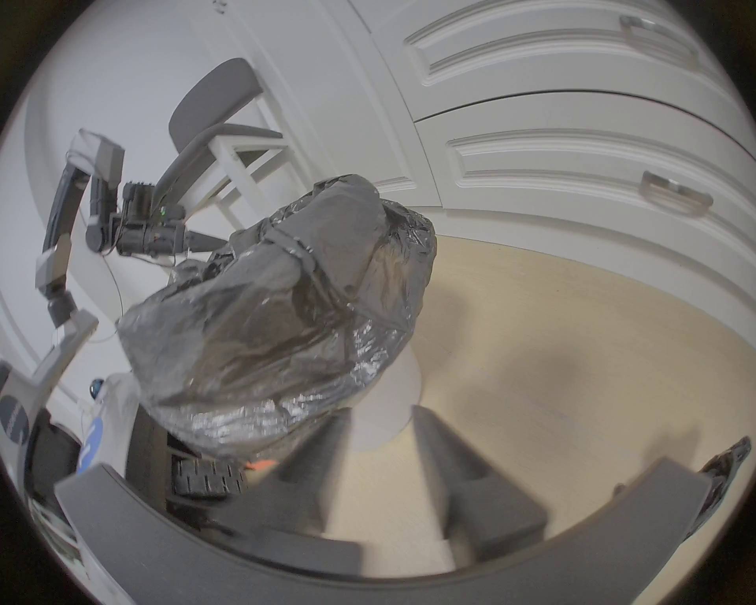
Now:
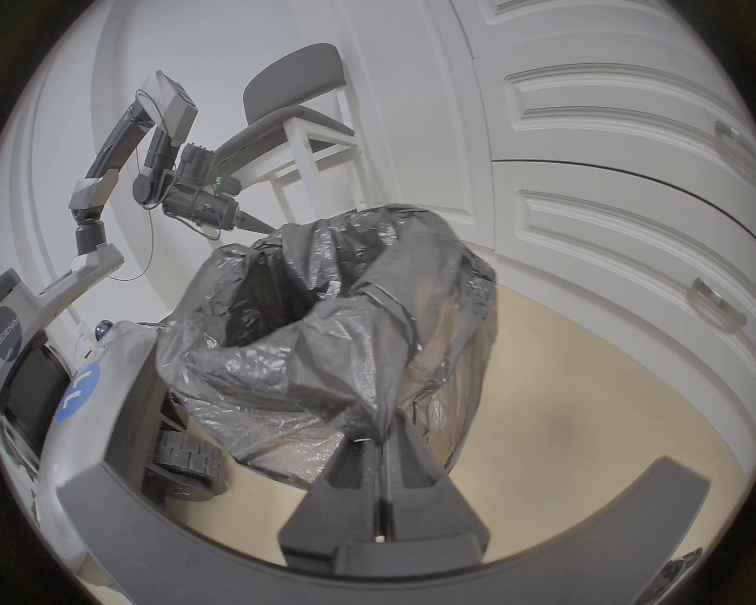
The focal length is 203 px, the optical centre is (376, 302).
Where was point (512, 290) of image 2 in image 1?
[470, 239]
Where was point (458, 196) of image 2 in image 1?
[394, 165]
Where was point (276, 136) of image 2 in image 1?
[205, 158]
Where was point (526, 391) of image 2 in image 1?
[506, 327]
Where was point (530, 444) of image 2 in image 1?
[524, 375]
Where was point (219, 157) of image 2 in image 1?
[159, 192]
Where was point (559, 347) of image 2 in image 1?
[528, 277]
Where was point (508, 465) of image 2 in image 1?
[508, 401]
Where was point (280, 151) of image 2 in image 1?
[212, 170]
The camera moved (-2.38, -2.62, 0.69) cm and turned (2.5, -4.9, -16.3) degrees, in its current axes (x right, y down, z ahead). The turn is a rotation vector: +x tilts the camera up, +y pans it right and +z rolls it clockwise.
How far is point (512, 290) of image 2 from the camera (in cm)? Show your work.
Same point in image 1: (470, 239)
Lens distortion: too large to triangulate
Depth by eye ≈ 39.6 cm
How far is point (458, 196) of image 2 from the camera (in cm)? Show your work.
Same point in image 1: (394, 165)
Lens distortion: too large to triangulate
Depth by eye ≈ 40.1 cm
